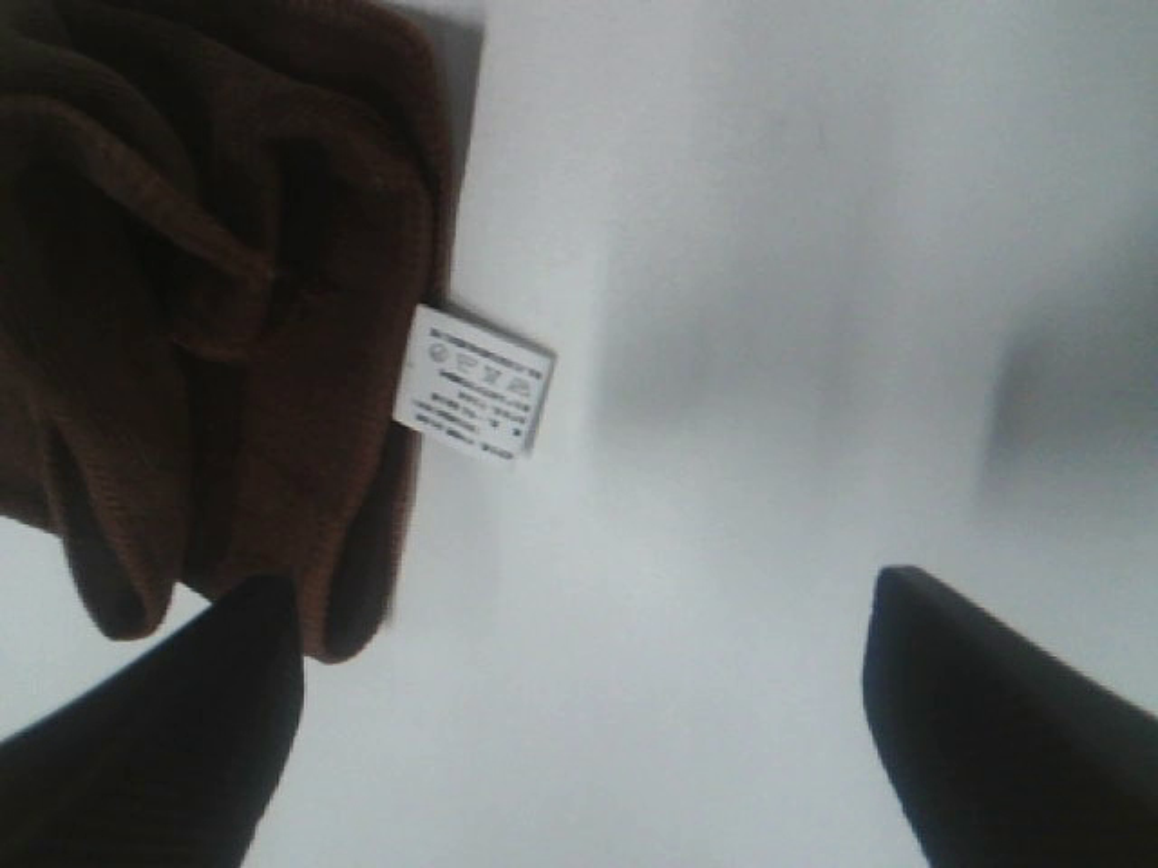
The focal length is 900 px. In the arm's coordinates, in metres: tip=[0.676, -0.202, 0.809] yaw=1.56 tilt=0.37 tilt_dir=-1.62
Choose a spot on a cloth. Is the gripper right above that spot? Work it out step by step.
Cloth: pixel (223, 167)
Spot straight below the gripper: (674, 485)
Offset right in the image: about -0.084 m
Offset up in the image: about 0.053 m
Image right, in the arm's axes = (cos(yaw), sin(yaw)) = (cos(1.56), sin(1.56)) = (0.011, 1.000)
Image up, in the arm's axes = (-sin(yaw), cos(yaw)) = (-1.000, 0.011)
Move = offset right * image right + offset up * image up = -0.084 * (0.011, 1.000) + 0.053 * (-1.000, 0.011) = (-0.054, -0.083) m
New position = tip + move = (0.676, -0.202) + (-0.054, -0.083) = (0.622, -0.285) m
Distance to move = sqrt((-0.054)^2 + (-0.083)^2) = 0.099 m
Lined up (within 0.02 m)? 0.099 >= 0.02, so no
